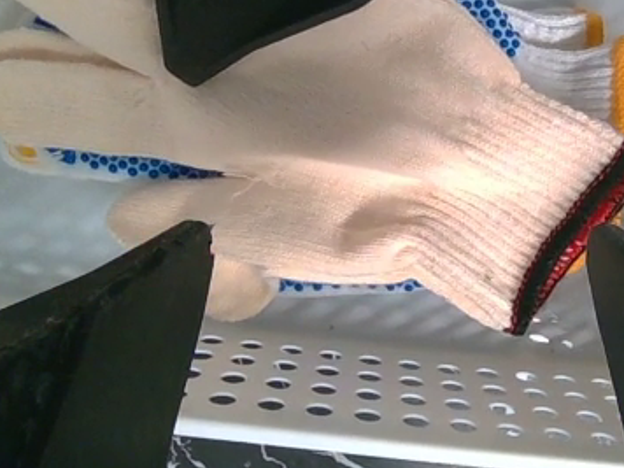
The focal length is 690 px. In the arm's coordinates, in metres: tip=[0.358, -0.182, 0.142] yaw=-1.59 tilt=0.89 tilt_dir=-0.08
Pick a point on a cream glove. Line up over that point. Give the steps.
Cream glove: pixel (381, 130)
Going straight down, the gripper lands at: (384, 212)
Offset right in the image: about -0.001 m
Offset up in the image: about 0.027 m
Image right, in the arm's axes = (cos(yaw), sin(yaw)) = (cos(-1.59), sin(-1.59)) = (-0.019, -1.000)
Image up, in the arm's axes = (-sin(yaw), cos(yaw)) = (1.000, -0.019)
Move = offset right * image right + offset up * image up = -0.001 * (-0.019, -1.000) + 0.027 * (1.000, -0.019) = (0.027, 0.000) m
New position = tip + move = (0.358, -0.182) + (0.027, 0.000) = (0.385, -0.182) m
Distance to move = sqrt(0.027^2 + 0.000^2) = 0.027 m
Lined up before moving (within 0.02 m)? 0.027 >= 0.02, so no
